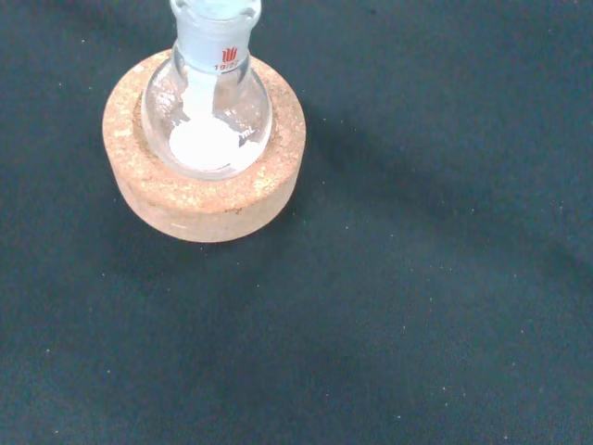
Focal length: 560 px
How far off is the flask @ (x=208, y=103) from whoever took this picture (cm)? Answer: Roughly 20.2 centimetres.
Camera-to-spot at (x=241, y=292) range (cm)? Answer: Roughly 22.8 centimetres.
Looking at this photo, what's the depth of the spot at (x=473, y=389) (cm)? Answer: Roughly 22.5 centimetres.
Which one is deeper in the image, the spot at (x=436, y=336) or the spot at (x=435, y=28)? Answer: The spot at (x=435, y=28).
which of the spot at (x=222, y=274) and the spot at (x=115, y=35) does the camera see from farther away Answer: The spot at (x=115, y=35).
I want to know how far the spot at (x=93, y=429) is from the camera. (in cm) Answer: Roughly 20.0 centimetres.
